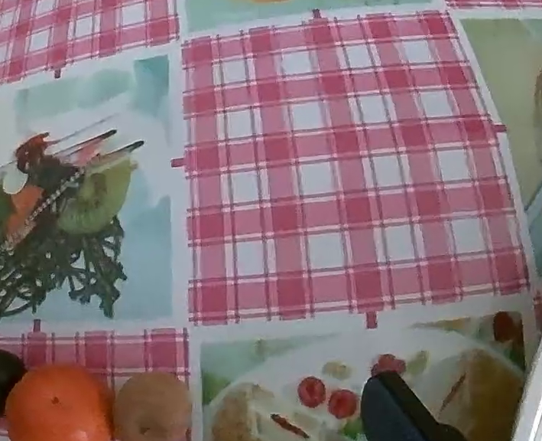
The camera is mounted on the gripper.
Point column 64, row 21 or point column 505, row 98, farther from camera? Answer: Point column 64, row 21.
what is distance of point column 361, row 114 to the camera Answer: About 17.0 cm.
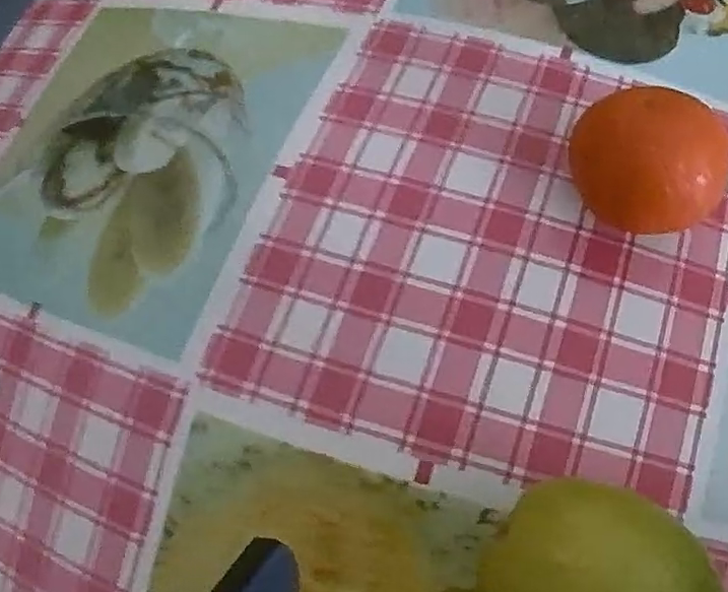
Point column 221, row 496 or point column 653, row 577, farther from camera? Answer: Point column 221, row 496.
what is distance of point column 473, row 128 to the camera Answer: About 16.4 cm.
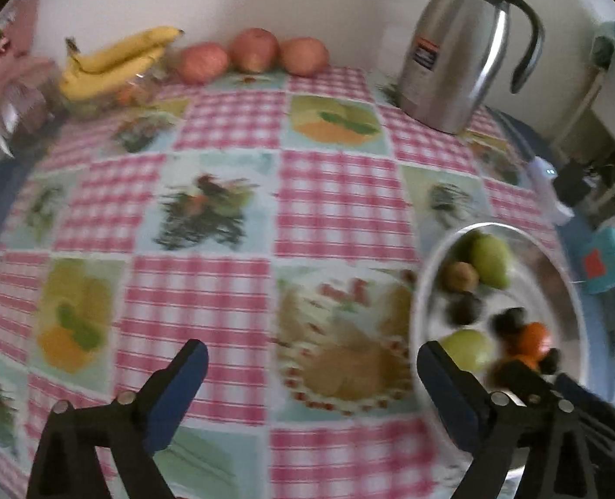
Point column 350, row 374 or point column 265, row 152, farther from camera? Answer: Point column 265, row 152.
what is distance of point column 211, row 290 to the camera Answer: About 18.3 cm.
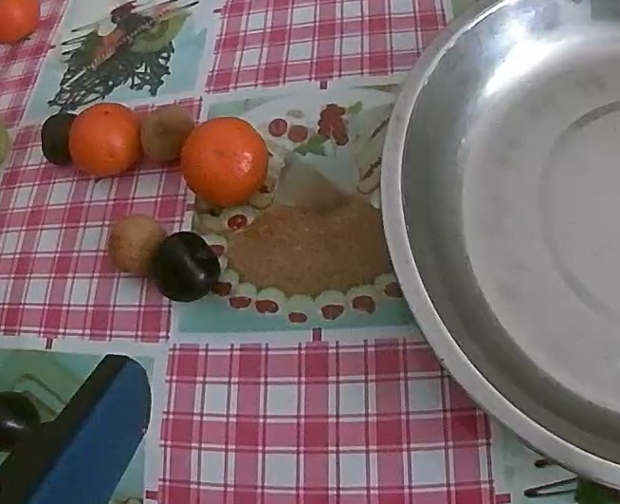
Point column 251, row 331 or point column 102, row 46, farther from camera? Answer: Point column 102, row 46.
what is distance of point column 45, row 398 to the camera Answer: About 22.5 cm.
